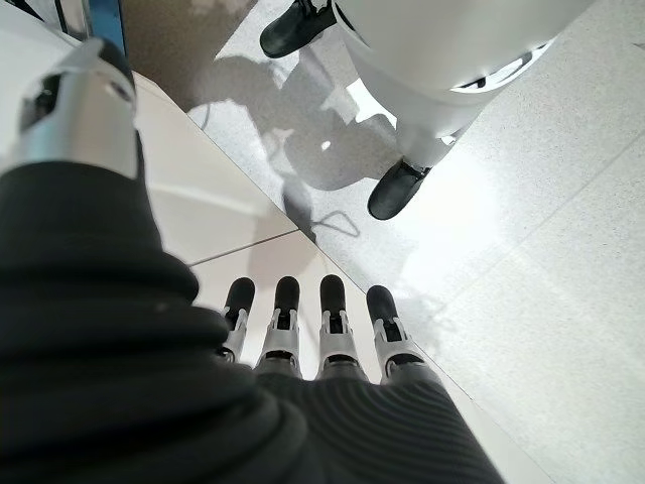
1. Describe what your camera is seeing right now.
A robotic hand with black-tipped metallic fingers and black ribbed covering reaches over a pale surface. Beyond it is a light speckled floor with shadows and a bright glare. At the top is a white, rounded piece of equipment with black-tipped parts similar to the fingers.
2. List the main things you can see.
Robotic fingers with black tips, black ribbed covering, a pale surface, a white rounded machine part, a light speckled floor and some shadows.
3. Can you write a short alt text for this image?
A robotic hand with black fingertips above a pale surface, with a white rounded machine part and a speckled floor beyond.
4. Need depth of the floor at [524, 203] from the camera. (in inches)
23
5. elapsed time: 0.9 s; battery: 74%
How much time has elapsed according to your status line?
0.9 s
